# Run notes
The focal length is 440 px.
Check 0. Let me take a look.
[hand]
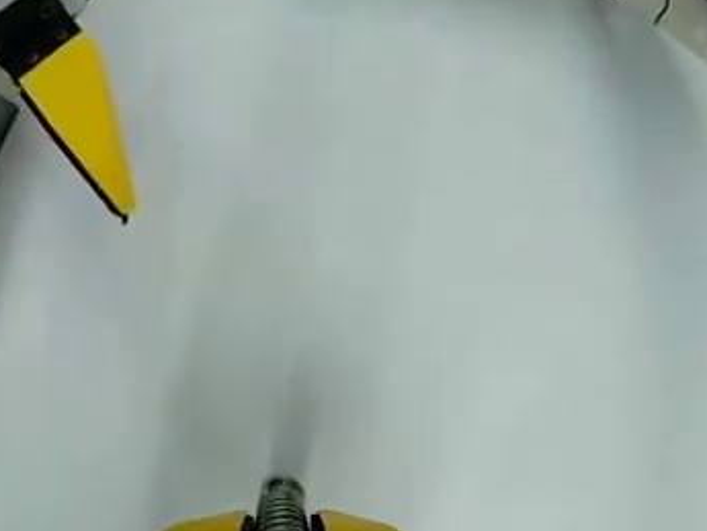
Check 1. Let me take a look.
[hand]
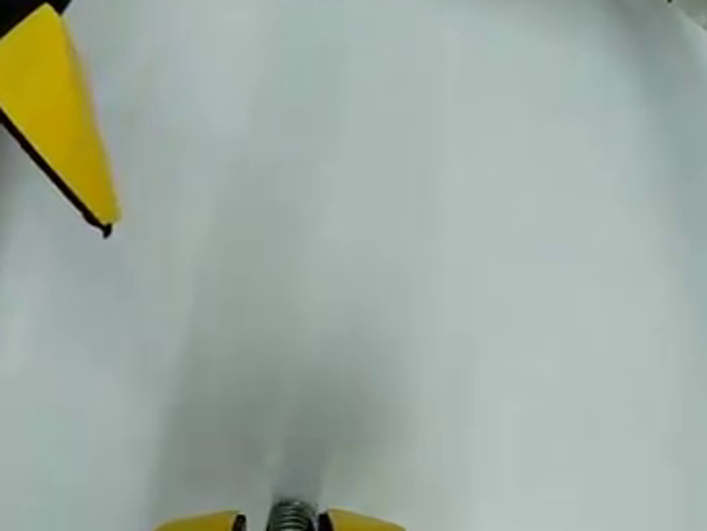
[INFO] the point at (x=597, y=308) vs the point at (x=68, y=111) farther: the point at (x=597, y=308)
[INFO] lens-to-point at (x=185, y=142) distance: 0.16 metres
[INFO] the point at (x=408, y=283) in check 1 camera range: 0.15 metres
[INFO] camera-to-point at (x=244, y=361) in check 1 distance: 0.14 metres
